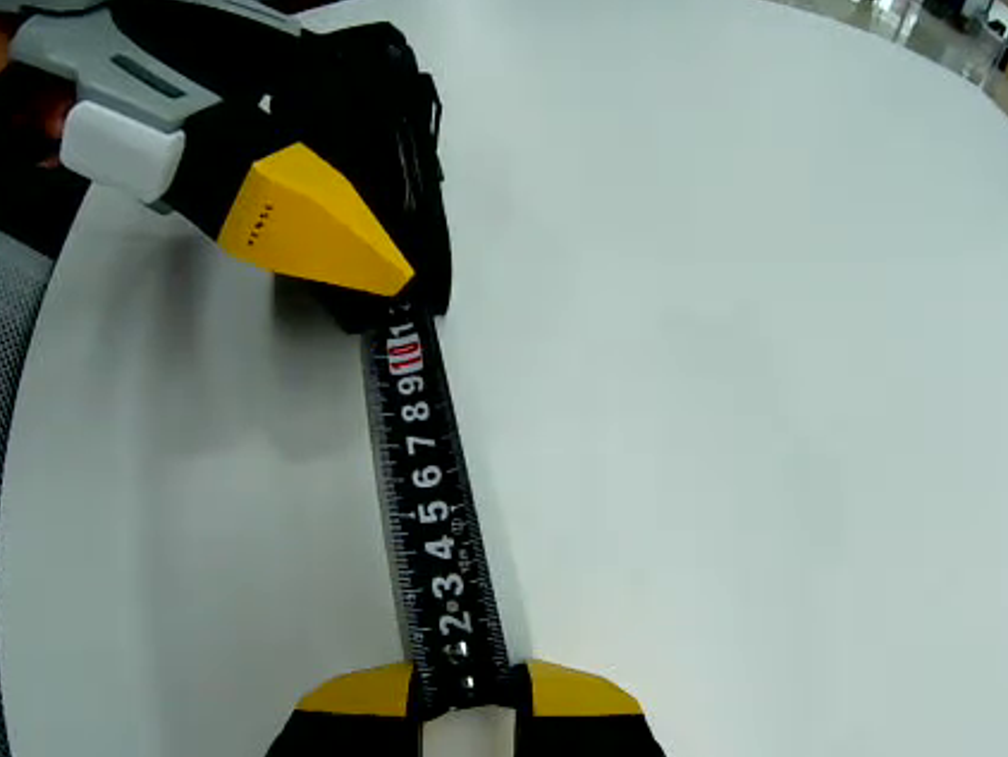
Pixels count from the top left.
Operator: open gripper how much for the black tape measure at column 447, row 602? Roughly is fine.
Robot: 2 centimetres
